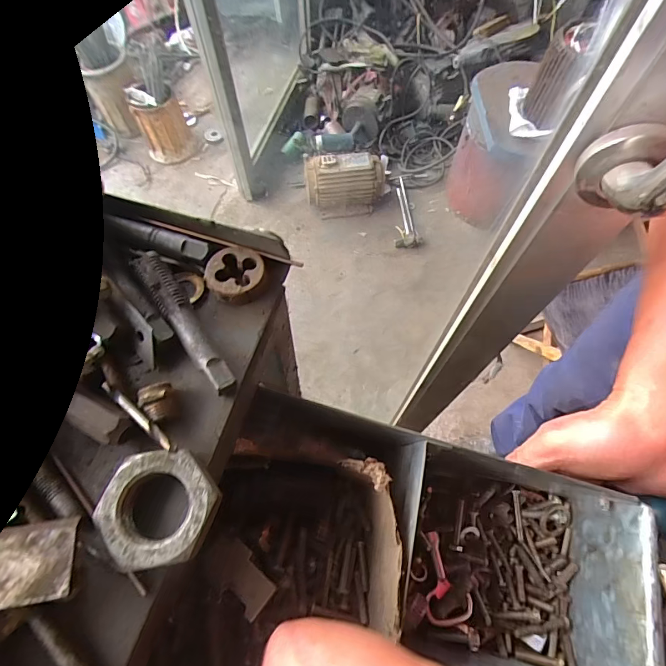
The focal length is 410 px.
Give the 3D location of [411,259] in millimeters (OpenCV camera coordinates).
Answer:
(263, -246, 1365)

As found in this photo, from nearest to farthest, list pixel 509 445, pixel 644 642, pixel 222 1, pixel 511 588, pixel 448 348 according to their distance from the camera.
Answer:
pixel 644 642 → pixel 511 588 → pixel 448 348 → pixel 509 445 → pixel 222 1

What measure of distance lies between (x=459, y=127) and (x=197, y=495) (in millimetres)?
1617

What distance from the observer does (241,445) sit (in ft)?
0.686

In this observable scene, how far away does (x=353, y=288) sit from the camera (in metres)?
1.322

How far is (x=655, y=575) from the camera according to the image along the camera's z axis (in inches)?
9.15

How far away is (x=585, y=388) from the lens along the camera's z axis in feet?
2.002

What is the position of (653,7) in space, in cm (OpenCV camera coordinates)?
(13.5, -13.7, 17.2)

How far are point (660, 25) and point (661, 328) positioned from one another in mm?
188

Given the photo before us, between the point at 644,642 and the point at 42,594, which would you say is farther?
the point at 644,642

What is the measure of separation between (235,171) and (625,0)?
111.6cm

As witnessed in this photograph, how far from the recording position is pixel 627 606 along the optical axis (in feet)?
0.777

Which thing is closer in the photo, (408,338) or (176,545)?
(176,545)

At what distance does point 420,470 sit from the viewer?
0.232 meters

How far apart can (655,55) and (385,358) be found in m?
1.074

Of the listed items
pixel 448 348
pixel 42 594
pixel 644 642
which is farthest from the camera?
pixel 448 348

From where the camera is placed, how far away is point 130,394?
0.603ft

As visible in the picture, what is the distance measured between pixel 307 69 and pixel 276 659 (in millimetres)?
1872

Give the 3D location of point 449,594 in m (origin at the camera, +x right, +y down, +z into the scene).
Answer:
(0.074, 0.167, 0.260)

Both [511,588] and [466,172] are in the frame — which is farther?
[466,172]

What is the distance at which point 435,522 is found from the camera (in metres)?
0.294

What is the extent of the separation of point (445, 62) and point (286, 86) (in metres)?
0.615

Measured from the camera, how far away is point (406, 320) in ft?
4.229
